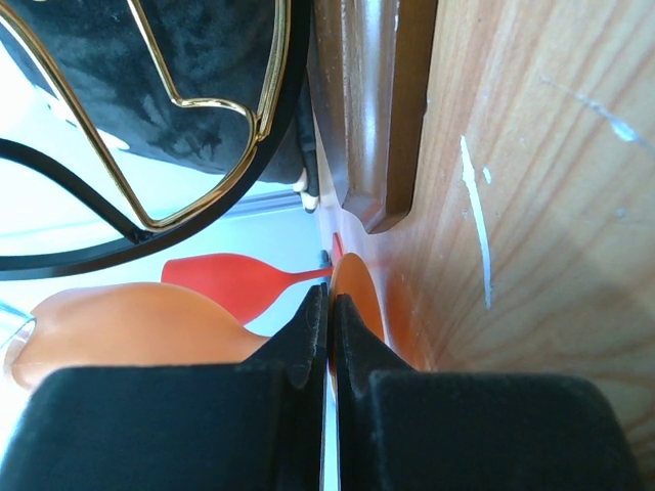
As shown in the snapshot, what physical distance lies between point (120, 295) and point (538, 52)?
0.622 feet

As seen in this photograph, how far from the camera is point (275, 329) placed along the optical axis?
73.1 centimetres

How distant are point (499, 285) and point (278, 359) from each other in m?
0.046

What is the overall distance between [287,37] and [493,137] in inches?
4.09

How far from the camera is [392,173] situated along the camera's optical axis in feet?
0.361

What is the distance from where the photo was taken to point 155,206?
86.1cm

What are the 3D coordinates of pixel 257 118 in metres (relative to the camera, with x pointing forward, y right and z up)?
(0.164, -0.031, 0.054)

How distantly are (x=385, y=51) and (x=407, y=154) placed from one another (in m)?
0.027

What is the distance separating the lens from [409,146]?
0.104 metres

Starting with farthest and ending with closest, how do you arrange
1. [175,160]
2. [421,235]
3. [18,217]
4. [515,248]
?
[18,217], [175,160], [421,235], [515,248]

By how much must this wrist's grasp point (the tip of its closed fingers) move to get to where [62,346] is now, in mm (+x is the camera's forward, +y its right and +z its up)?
(17, -113, -22)

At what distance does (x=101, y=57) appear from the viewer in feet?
1.097

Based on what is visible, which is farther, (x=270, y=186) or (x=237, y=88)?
(x=270, y=186)

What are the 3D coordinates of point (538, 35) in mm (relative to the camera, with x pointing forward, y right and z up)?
(49, 26, 27)

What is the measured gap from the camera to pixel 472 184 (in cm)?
7.6

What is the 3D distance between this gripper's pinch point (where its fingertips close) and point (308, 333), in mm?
50

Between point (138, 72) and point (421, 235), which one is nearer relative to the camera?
point (421, 235)

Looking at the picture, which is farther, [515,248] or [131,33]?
[131,33]

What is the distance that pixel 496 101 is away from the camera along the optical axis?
0.204ft

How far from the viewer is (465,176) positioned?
0.259 ft

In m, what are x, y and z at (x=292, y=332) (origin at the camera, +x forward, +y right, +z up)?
(0.100, -0.010, -0.021)

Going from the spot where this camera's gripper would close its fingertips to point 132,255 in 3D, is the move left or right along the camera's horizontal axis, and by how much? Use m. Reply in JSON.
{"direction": "left", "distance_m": 0.103}

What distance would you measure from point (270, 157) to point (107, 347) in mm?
107

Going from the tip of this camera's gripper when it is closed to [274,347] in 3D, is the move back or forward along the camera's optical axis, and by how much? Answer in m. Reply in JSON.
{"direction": "back", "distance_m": 0.059}

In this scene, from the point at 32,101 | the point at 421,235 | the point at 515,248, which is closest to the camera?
the point at 515,248

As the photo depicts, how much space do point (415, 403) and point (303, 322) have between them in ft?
0.256

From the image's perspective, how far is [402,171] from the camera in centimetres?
11.0
